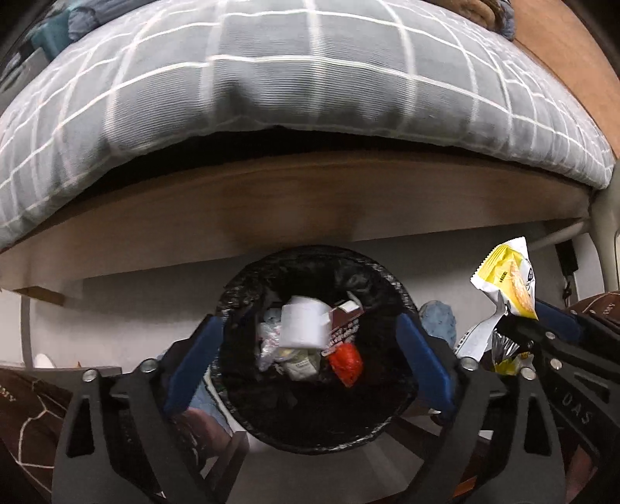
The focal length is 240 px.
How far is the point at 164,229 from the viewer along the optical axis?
202 mm

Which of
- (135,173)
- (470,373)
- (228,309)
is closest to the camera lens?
(470,373)

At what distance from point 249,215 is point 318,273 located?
0.552 ft

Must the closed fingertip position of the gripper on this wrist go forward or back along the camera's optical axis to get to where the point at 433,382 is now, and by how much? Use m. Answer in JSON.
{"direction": "back", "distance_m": 0.061}

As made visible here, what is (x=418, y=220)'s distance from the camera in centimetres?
28.1

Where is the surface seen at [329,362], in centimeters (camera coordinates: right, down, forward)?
(3.9, 19.1, 39.2)

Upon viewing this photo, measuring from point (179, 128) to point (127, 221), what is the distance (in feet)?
0.470

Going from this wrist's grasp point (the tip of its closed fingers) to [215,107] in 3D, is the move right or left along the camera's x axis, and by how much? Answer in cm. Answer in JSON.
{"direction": "left", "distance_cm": 3.8}

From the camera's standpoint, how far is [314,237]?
289mm

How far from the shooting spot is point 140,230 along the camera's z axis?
19.1cm

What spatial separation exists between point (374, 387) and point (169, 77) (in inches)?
16.23

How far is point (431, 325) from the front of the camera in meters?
0.490

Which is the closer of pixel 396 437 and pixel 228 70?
pixel 228 70

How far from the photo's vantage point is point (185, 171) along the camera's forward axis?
0.491ft

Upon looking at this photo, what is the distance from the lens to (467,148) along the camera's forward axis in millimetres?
133

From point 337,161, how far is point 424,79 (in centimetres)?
8.7

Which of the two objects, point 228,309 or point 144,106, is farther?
point 228,309

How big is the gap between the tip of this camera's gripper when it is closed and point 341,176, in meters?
0.110

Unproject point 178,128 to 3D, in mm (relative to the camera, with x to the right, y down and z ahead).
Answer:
(-55, -54, 81)

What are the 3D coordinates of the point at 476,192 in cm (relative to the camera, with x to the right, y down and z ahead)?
(19.7, -7.3, 22.0)

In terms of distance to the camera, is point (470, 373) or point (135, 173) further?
point (135, 173)

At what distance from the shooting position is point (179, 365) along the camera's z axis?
7.1 centimetres

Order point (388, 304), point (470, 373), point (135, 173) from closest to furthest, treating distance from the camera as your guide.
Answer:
point (470, 373)
point (135, 173)
point (388, 304)

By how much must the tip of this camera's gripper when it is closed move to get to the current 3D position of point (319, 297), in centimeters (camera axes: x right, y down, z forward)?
(2.1, 4.1, 29.0)

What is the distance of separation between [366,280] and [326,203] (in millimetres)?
162

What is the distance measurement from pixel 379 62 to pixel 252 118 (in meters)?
0.067

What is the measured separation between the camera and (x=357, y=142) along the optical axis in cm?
16.0
